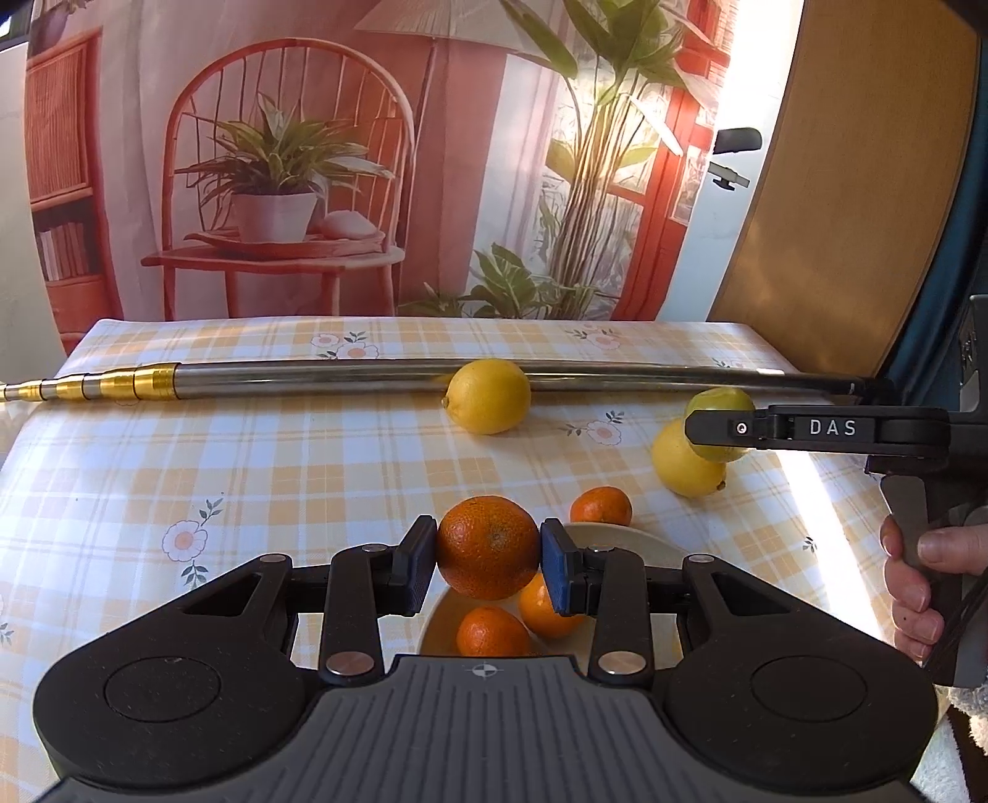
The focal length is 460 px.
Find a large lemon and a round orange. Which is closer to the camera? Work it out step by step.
Large lemon: at (488, 397), depth ≈ 32.2 cm
Round orange: at (488, 550), depth ≈ 13.3 cm
Compare the depths: 13.3 < 32.2
Answer: round orange
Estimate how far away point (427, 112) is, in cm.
57.0
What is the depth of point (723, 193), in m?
0.86
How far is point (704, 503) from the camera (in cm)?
32.8
